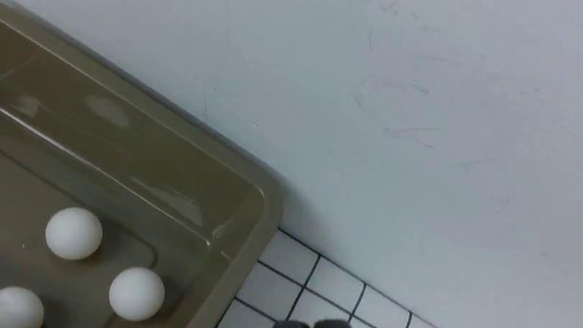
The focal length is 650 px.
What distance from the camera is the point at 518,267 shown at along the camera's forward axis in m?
0.440

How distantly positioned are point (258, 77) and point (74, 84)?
148 mm

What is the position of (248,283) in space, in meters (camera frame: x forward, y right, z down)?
(0.528, -0.036, 0.099)

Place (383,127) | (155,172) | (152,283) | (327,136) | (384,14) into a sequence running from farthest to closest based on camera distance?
(155,172), (152,283), (327,136), (383,127), (384,14)

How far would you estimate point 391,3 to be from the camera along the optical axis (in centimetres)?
32.6

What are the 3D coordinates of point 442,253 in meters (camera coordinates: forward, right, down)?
(0.472, 0.111, 0.066)

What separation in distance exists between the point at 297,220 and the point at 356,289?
8.2 cm

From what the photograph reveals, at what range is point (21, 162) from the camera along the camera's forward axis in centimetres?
52.2

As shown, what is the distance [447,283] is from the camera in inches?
19.59

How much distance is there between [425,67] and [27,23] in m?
0.291

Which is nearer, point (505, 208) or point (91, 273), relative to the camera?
point (505, 208)

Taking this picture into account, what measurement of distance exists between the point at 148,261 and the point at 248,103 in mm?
160

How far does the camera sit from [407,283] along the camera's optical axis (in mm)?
526

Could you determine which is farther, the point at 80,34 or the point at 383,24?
the point at 80,34

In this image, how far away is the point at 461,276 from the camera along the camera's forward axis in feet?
1.582

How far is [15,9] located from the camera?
19.67 inches

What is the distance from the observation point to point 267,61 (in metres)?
0.410

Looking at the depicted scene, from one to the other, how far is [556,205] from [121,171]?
1.097ft

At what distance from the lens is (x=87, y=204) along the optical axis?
52.1cm

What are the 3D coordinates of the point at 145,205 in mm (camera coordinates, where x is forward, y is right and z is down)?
(536, -121, 34)

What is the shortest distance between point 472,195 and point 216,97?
188mm

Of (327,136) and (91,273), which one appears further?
(91,273)

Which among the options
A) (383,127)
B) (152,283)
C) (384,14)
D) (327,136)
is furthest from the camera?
(152,283)
